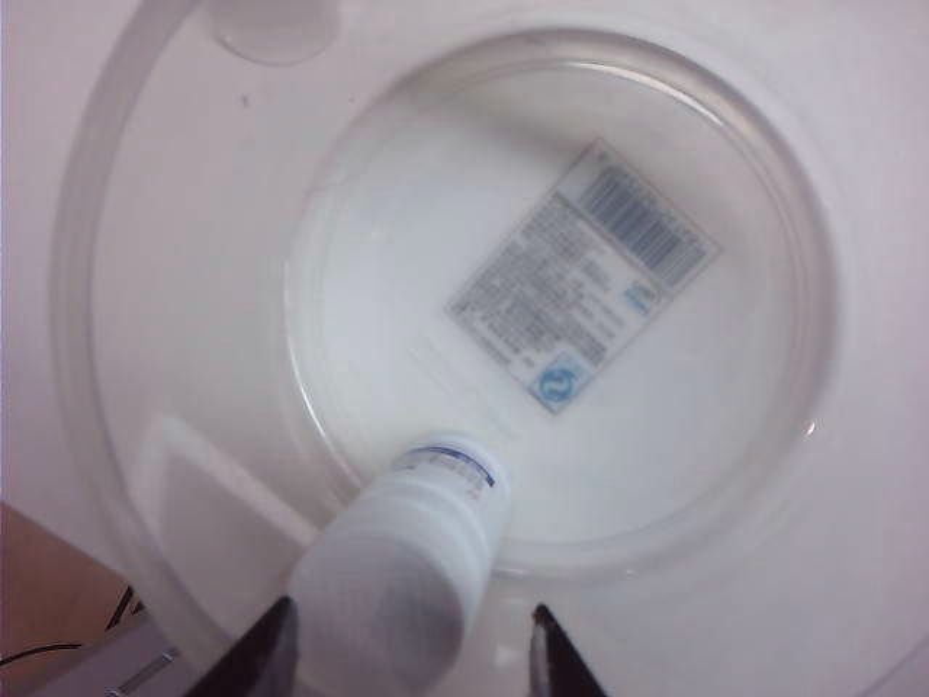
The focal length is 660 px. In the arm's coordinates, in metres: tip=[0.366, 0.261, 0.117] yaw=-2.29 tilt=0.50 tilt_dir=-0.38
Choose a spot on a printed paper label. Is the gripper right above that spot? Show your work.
Printed paper label: pixel (584, 278)
Where the gripper would land: (448, 543)
Offset right in the picture ~ 0.021 m
Offset up in the picture ~ 0.049 m
Picture right, in the arm's axes = (cos(yaw), sin(yaw)) = (cos(-2.29), sin(-2.29)) = (-0.659, -0.752)
Picture up, in the arm's axes = (-sin(yaw), cos(yaw)) = (0.752, -0.659)
Move = offset right * picture right + offset up * picture up = 0.021 * (-0.659, -0.752) + 0.049 * (0.752, -0.659) = (0.023, -0.048) m
New position = tip + move = (0.366, 0.261) + (0.023, -0.048) = (0.389, 0.213) m
Distance to move = sqrt(0.023**2 + (-0.048)**2) = 0.053 m
Lined up (within 0.02 m)? 0.053 >= 0.02, so no
